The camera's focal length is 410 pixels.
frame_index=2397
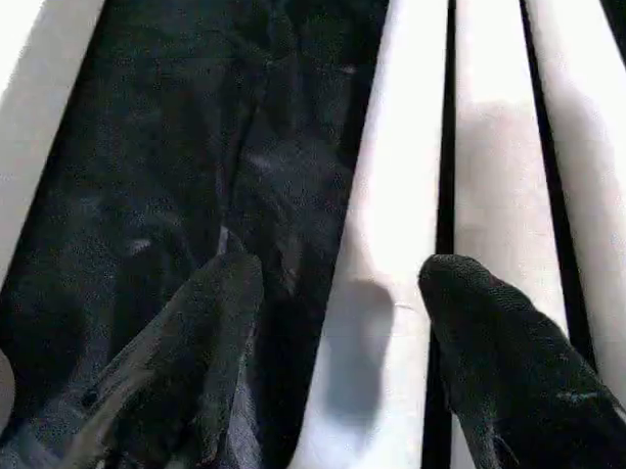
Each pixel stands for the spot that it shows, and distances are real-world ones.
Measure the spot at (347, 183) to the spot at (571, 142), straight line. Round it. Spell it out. ten centimetres
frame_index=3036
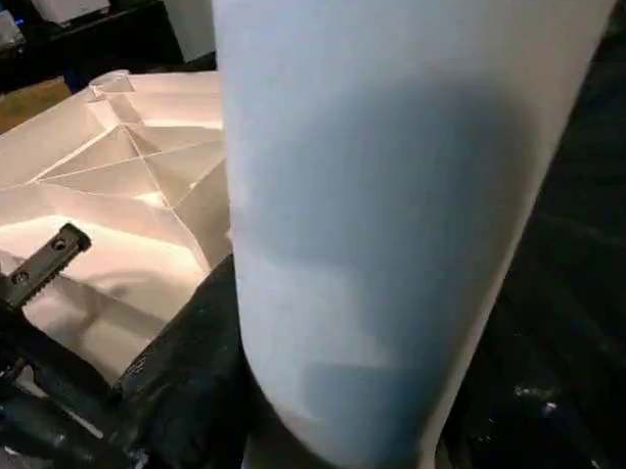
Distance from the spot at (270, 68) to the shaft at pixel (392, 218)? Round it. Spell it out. two centimetres
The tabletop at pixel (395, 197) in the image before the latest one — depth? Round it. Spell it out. sixteen centimetres
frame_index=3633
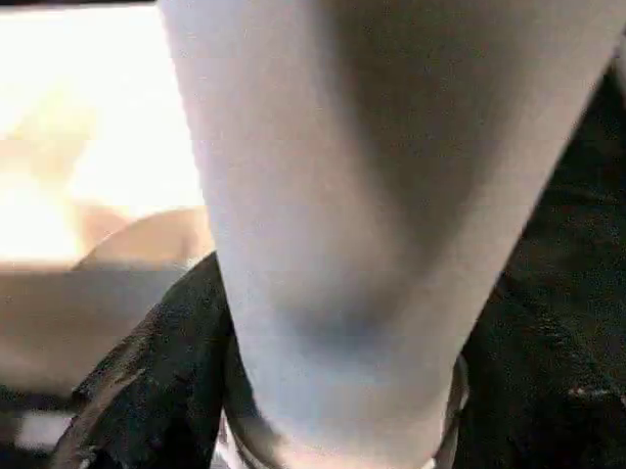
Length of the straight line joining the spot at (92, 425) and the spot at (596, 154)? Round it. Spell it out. twenty-seven centimetres
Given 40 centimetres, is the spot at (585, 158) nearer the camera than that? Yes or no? yes
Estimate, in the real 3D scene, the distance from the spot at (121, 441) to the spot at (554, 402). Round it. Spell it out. seven centimetres
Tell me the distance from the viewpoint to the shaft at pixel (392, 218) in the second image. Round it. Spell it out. five centimetres
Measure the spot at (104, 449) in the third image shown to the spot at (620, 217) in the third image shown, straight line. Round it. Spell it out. twenty-three centimetres
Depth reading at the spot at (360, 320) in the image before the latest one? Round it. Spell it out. six centimetres
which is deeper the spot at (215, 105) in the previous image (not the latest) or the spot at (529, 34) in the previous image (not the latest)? the spot at (215, 105) in the previous image (not the latest)
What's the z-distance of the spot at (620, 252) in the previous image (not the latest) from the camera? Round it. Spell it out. twenty-one centimetres
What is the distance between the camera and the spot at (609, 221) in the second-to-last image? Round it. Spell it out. twenty-three centimetres
